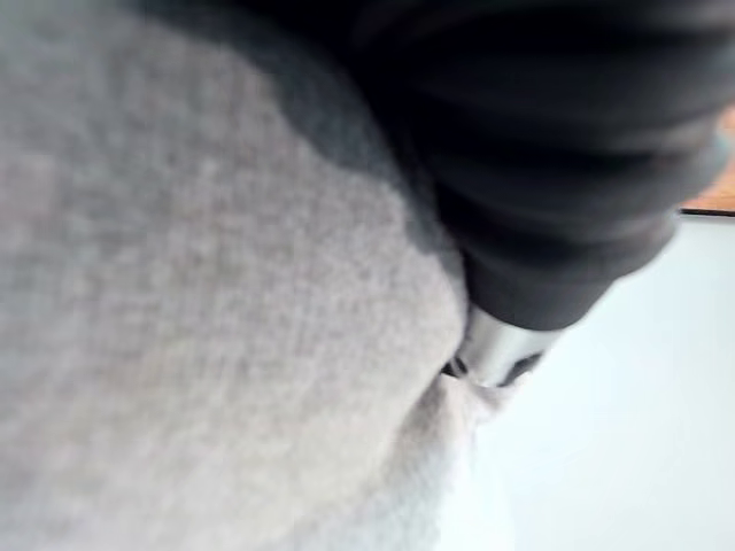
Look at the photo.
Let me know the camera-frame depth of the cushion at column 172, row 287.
5.9 centimeters
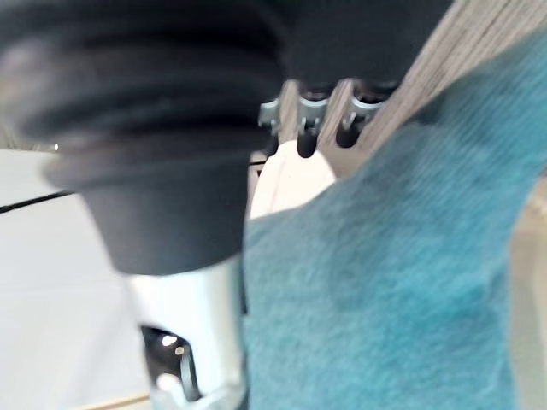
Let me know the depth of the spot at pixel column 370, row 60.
7.8 centimeters
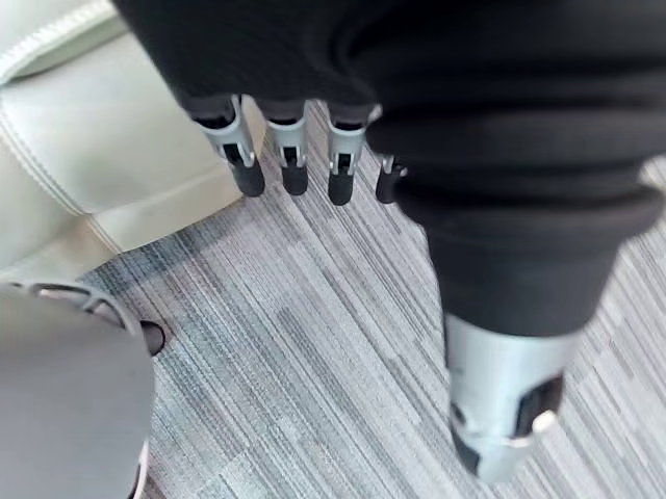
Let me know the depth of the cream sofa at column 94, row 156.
22.9 centimeters
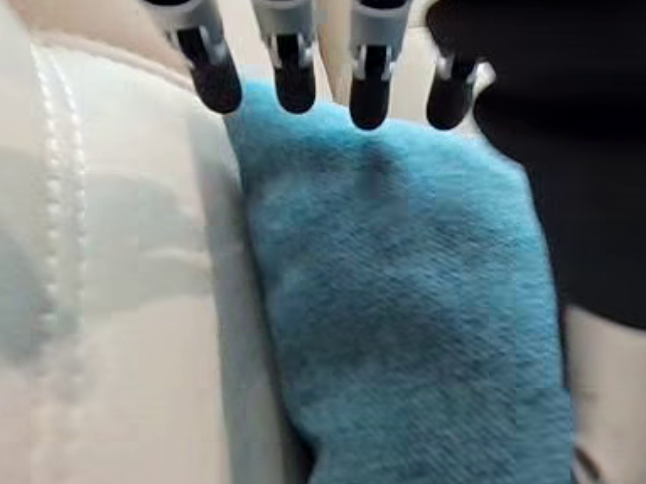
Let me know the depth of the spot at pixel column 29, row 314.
9.6 centimeters
